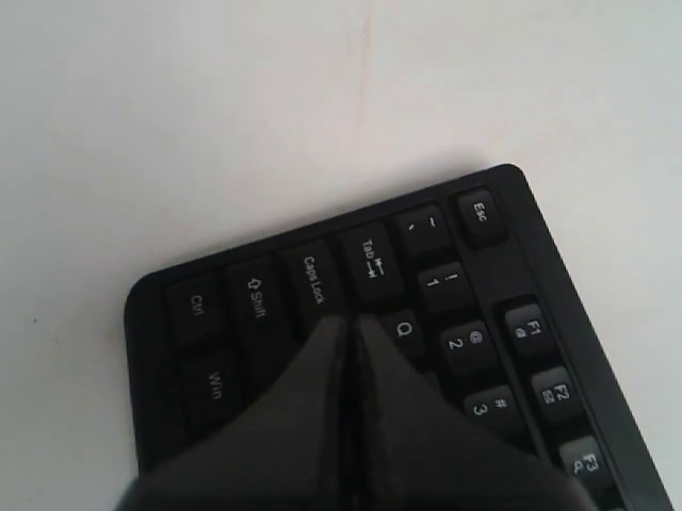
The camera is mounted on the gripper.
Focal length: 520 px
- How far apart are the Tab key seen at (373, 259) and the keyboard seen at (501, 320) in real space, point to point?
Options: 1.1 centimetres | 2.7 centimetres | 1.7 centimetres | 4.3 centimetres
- 4.3 centimetres
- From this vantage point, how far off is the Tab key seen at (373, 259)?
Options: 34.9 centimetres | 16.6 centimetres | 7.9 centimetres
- 16.6 centimetres
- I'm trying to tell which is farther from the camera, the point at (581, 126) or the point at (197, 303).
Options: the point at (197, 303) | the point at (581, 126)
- the point at (581, 126)
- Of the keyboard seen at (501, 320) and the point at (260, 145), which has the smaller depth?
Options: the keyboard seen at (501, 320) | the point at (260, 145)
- the keyboard seen at (501, 320)
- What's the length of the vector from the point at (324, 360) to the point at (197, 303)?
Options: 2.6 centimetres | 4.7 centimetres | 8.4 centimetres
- 8.4 centimetres
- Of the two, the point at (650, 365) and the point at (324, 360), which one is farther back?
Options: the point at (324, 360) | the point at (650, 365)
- the point at (650, 365)
